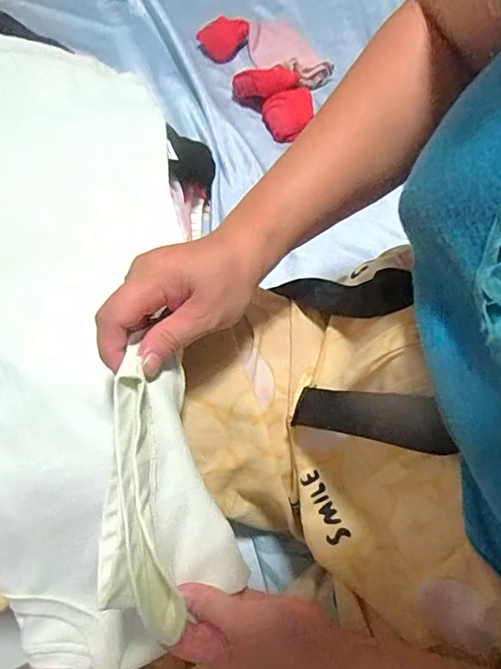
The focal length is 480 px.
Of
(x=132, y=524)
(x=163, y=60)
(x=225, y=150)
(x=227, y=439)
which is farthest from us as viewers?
(x=163, y=60)

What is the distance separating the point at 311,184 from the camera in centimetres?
33.4

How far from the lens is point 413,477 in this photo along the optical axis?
0.29 metres

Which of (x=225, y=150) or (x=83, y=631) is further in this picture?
(x=225, y=150)

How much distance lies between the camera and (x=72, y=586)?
1.238 feet

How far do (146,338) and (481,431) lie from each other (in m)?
0.19

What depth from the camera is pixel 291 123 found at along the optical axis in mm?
718

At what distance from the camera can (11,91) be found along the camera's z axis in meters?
0.47

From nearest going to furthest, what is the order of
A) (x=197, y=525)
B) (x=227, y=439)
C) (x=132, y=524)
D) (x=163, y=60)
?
(x=132, y=524) → (x=197, y=525) → (x=227, y=439) → (x=163, y=60)

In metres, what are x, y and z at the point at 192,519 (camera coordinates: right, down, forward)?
(-0.040, 0.129, 0.315)

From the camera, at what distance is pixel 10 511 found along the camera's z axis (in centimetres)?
35.1

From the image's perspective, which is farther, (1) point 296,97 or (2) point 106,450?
(1) point 296,97

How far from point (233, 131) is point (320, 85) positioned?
169 mm

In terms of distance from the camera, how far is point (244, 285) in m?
0.31

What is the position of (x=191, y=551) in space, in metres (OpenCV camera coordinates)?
(-0.041, 0.151, 0.312)

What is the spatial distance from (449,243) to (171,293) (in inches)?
5.93

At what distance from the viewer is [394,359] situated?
29.9 cm

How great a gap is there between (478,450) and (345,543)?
0.16 metres

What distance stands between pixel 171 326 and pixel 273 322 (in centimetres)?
12.1

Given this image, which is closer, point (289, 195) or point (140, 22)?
point (289, 195)

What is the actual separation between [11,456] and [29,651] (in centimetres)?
19.7

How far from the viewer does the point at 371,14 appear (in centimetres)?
86.2

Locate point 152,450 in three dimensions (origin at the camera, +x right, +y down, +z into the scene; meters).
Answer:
(-0.063, 0.075, 0.295)
